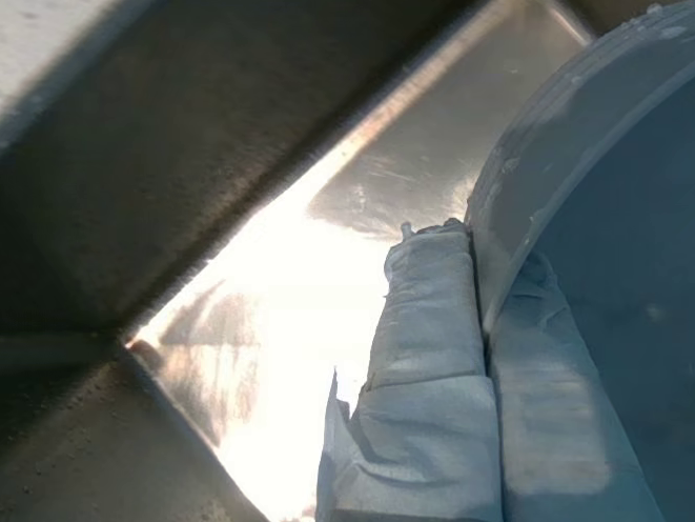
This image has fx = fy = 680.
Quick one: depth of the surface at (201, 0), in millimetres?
approx. 286 mm
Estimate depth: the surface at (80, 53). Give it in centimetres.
approx. 26.8 cm
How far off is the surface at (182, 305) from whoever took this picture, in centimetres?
approx. 46.9 cm
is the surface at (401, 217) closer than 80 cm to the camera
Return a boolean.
true
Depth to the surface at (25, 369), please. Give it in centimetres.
approx. 39.4 cm
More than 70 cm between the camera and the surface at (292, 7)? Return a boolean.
false
